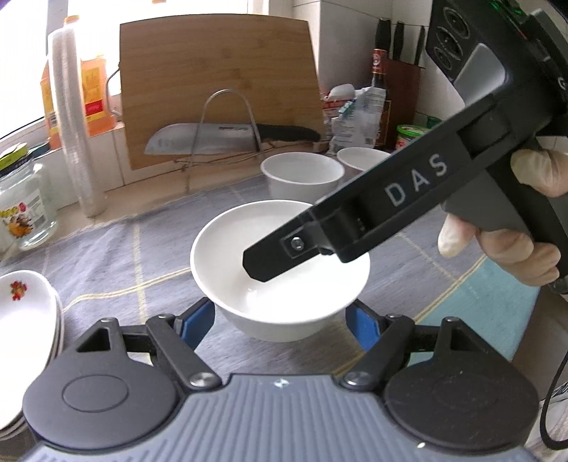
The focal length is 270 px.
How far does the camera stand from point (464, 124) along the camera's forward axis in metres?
0.062

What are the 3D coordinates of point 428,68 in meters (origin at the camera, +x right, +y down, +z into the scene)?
(0.371, -0.424, 0.491)

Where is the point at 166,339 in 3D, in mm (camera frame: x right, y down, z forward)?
(-39, 35, 79)

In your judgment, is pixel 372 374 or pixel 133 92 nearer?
pixel 372 374

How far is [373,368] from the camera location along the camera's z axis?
0.063 m

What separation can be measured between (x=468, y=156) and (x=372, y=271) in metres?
0.210

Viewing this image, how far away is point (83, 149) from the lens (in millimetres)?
290

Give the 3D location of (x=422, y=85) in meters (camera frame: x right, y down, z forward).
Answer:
(0.364, -0.386, 0.528)

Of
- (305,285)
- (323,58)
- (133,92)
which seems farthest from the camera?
(323,58)

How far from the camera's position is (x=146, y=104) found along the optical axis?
32.0 cm

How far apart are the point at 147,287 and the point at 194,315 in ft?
0.487

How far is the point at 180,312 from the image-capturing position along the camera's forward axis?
8.38 inches

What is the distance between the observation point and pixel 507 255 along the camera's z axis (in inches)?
3.97

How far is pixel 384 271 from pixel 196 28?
1.478ft

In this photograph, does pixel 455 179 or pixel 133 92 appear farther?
pixel 133 92

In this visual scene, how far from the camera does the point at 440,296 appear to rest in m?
0.229

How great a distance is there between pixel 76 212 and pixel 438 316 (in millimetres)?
527

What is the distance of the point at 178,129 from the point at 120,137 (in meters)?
0.131

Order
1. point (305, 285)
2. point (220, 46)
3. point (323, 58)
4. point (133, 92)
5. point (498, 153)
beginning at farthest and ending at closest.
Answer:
1. point (323, 58)
2. point (220, 46)
3. point (133, 92)
4. point (305, 285)
5. point (498, 153)

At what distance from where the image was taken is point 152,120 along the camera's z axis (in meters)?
0.331

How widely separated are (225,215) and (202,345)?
10.2 cm

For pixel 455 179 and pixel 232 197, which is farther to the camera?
pixel 232 197

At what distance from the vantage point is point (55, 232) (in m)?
0.304
